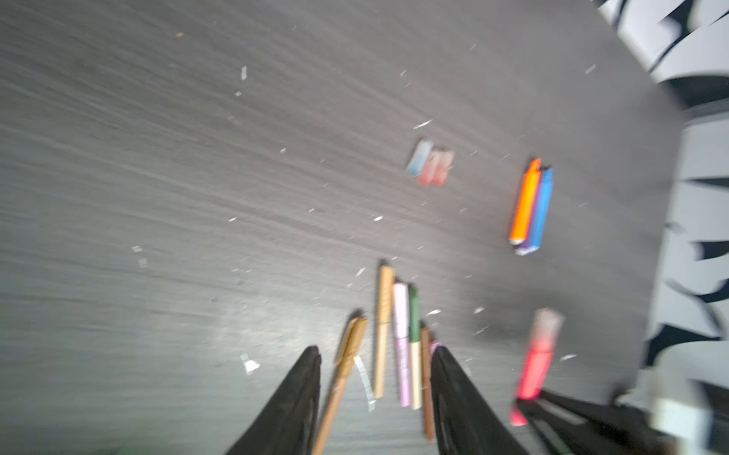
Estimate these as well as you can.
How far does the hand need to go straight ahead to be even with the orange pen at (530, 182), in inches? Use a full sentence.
In the pointing direction, the distance still to close between the jaws and the orange pen at (530, 182) is 11.1 inches.

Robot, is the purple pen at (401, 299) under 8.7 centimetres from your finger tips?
no

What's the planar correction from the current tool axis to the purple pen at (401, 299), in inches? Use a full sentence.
To line the gripper up with the purple pen at (401, 299) in its own frame, it should move 1.3 inches right and 4.5 inches down.

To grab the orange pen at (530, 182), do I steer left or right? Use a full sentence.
The lateral correction needed for the orange pen at (530, 182) is to the right.

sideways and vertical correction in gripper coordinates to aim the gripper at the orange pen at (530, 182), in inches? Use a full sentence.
In the tool frame, pointing the fingers straight at the orange pen at (530, 182) calls for a shift of 8.9 inches right and 1.3 inches down.

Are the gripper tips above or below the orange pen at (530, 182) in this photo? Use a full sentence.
In the photo, the gripper tips are below the orange pen at (530, 182).

